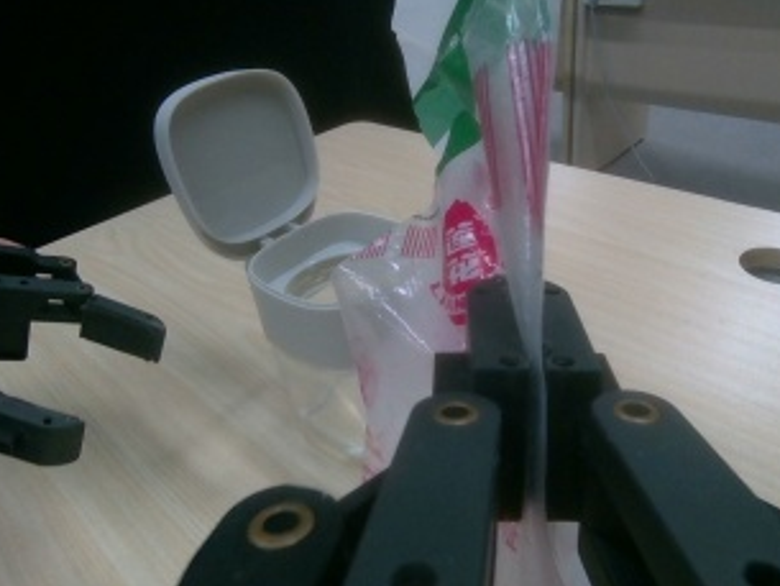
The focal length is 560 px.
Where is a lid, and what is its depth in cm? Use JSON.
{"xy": [236, 152], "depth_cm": 26.2}
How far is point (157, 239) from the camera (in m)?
0.507
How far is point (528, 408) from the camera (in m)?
0.078
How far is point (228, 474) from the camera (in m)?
0.288
